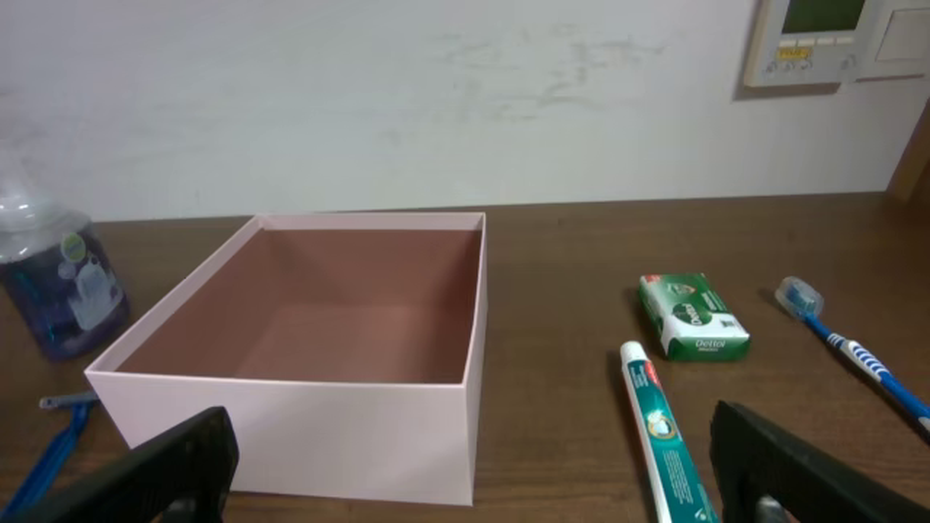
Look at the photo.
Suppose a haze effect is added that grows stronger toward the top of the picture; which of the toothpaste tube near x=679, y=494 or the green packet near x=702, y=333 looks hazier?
the green packet
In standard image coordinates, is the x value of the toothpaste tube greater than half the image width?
yes
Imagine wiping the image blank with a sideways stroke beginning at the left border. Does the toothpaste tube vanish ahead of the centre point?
no
